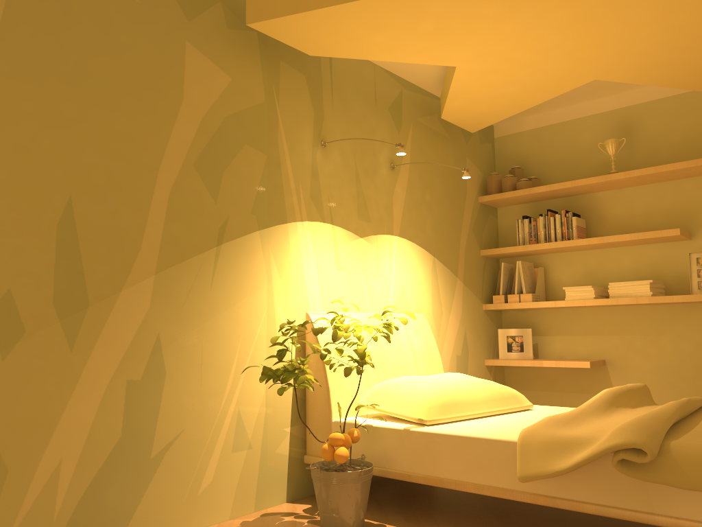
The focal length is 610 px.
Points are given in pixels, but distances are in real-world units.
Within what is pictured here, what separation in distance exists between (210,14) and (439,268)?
212 cm

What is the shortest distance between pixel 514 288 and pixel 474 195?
74 cm

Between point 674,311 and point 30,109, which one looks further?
point 674,311

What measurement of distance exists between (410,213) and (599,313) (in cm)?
153

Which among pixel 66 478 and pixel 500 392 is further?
pixel 500 392

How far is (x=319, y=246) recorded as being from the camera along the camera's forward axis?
3166mm

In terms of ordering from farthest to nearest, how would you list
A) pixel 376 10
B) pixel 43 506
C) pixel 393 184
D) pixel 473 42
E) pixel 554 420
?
pixel 393 184, pixel 473 42, pixel 376 10, pixel 554 420, pixel 43 506

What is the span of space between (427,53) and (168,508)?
7.74 ft

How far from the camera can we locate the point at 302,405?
2.98 m

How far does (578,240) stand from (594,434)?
2.16m

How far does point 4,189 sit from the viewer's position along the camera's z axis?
202 centimetres

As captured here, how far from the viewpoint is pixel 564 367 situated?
4.33 metres

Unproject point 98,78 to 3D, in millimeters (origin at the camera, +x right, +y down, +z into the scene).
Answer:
(-960, -702, 2310)

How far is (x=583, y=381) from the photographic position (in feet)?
13.9

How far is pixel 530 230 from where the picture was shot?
4326mm

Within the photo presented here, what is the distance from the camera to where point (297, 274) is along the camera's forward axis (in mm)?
3031

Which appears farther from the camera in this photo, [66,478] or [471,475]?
[471,475]

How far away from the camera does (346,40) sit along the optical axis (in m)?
2.86

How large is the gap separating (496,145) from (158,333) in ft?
10.8

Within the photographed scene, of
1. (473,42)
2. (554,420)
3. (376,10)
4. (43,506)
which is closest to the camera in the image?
(43,506)

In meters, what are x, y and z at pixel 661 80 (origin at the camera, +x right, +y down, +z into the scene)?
(1.73, -1.02, 3.39)

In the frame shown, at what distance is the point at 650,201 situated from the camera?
4.04 m

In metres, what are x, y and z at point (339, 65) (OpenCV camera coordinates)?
(-0.07, -1.11, 3.42)
